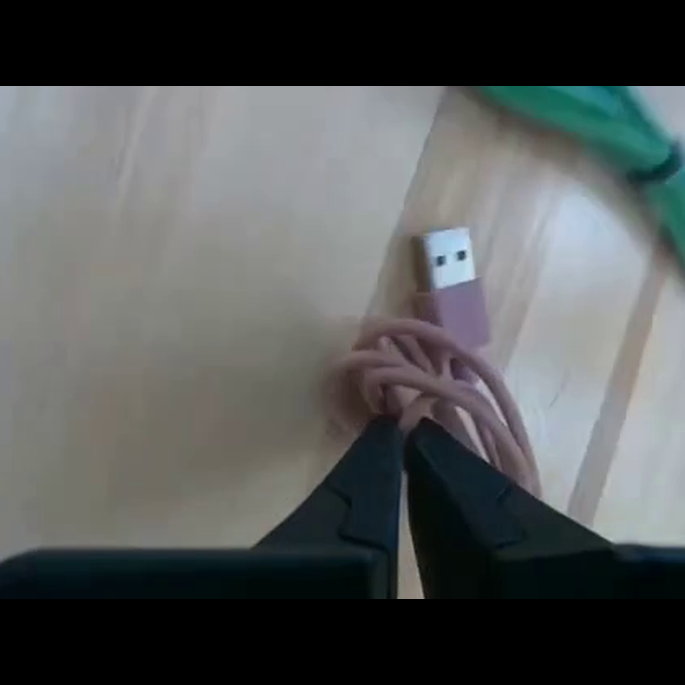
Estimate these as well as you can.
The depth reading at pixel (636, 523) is 18.7 centimetres.
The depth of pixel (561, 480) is 16.2 centimetres.
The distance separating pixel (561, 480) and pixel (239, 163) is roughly 13.2 centimetres.
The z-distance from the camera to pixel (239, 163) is 10.0 centimetres.
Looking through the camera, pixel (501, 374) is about 14.2 centimetres away.
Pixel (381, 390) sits 11.7 centimetres from the camera.
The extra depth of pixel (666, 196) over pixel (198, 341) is 5.3 centimetres.
